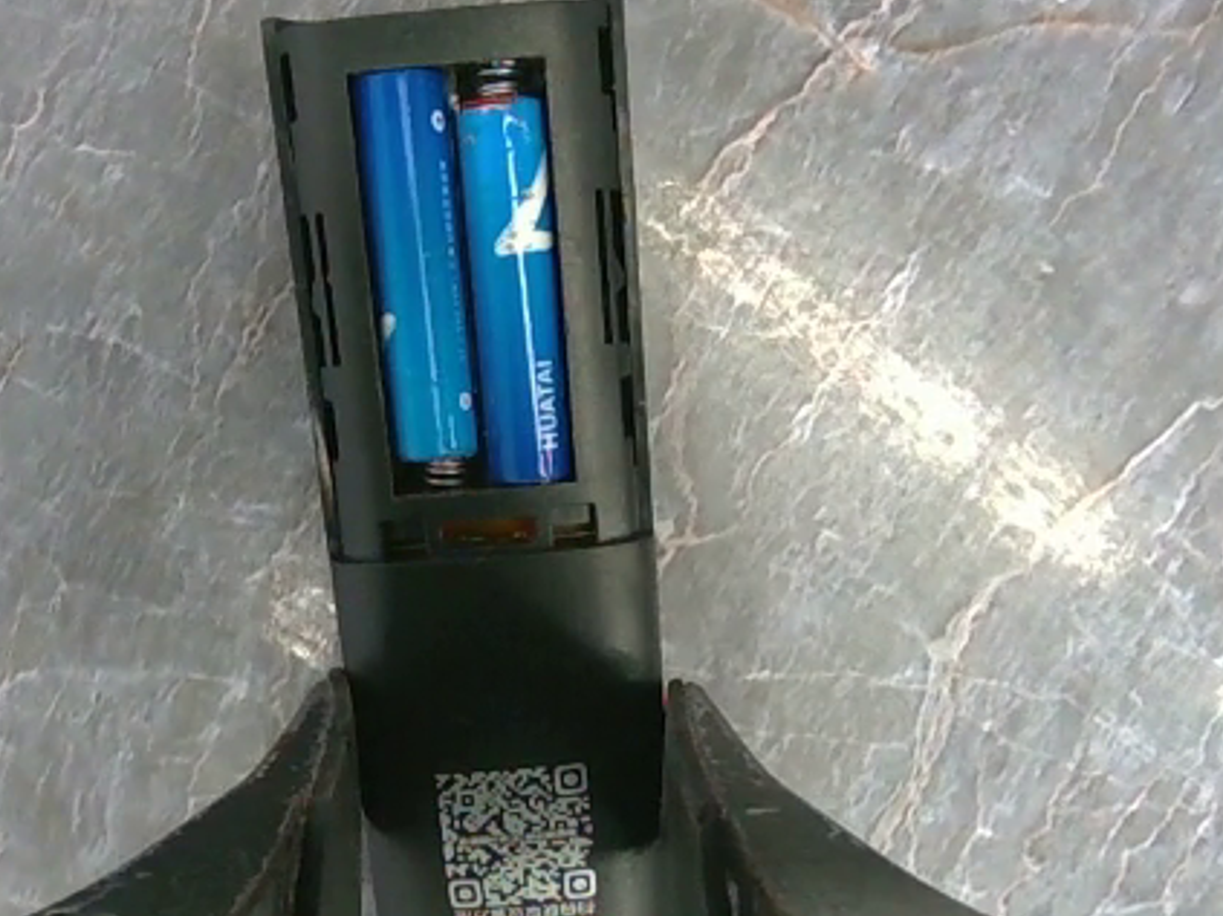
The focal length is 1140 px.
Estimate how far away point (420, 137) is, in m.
0.125
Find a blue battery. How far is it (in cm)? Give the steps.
Pixel: (403, 111)
Endpoints: (397, 69), (442, 483)
Span in pixels = √((442 − 397)² + (483 − 69)²) = 416 px
Actual span ≈ 4.6 cm
Distance from the camera = focal length × actual span / span in pixels = 1140 × 4.6 / 416 = 12.6 cm
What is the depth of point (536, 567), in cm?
13.4
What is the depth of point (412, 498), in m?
0.133
